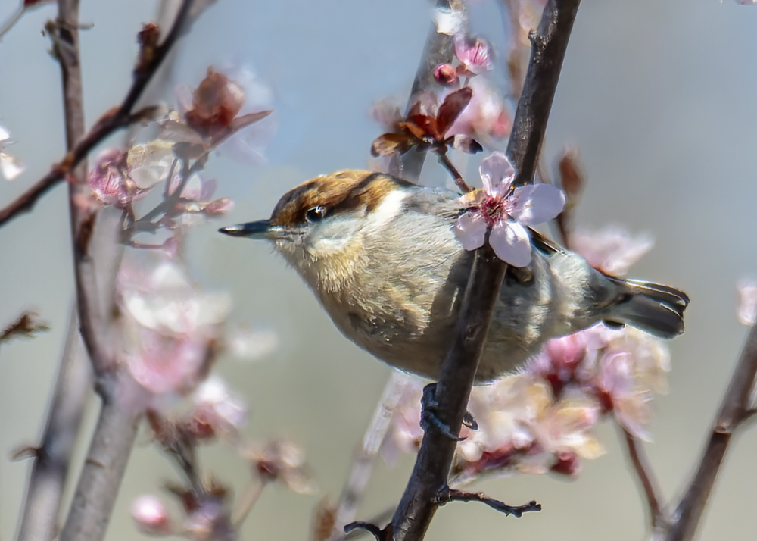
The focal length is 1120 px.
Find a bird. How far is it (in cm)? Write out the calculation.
Position in the image: (427, 276)
Endpoints: (222, 230), (680, 333)
Apparent size = √((680 − 222)² + (333 − 230)²) = 469 px
Physical size ≈ 10.2 cm
Distance = focal length × physical size ÷ apparent size = 1120 × 10.2 ÷ 469 = 24.4 cm
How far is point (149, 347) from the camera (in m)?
0.21
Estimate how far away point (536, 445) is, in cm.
24.1
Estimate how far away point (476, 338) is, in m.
0.20
